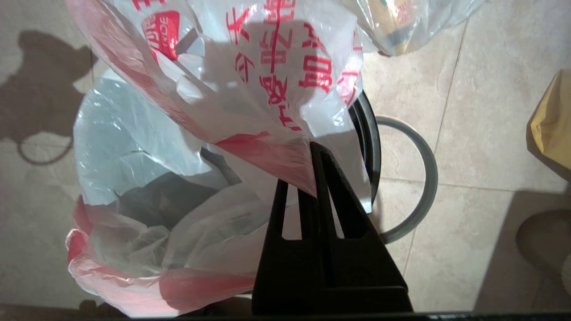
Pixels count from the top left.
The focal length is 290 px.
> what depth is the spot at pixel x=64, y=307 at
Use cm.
59.5
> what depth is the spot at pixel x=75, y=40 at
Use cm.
46.2
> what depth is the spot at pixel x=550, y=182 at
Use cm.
54.0
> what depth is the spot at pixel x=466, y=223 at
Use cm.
56.0
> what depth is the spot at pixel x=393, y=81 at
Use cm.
48.1
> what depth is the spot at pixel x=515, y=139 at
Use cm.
51.4
